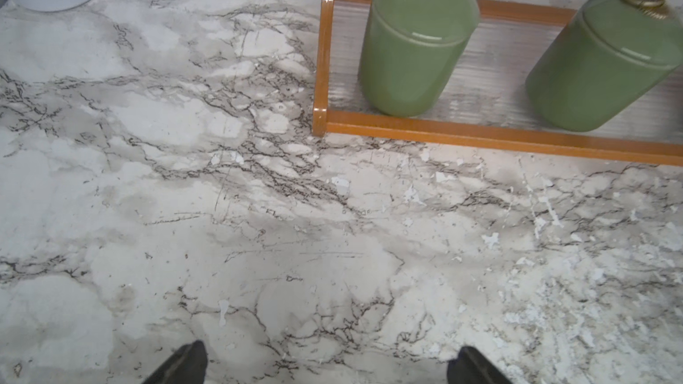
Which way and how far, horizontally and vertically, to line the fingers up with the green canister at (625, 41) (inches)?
Move 8.0 in right and 3.1 in up to align with the green canister at (625, 41).

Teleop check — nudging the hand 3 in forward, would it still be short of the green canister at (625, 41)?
Yes.

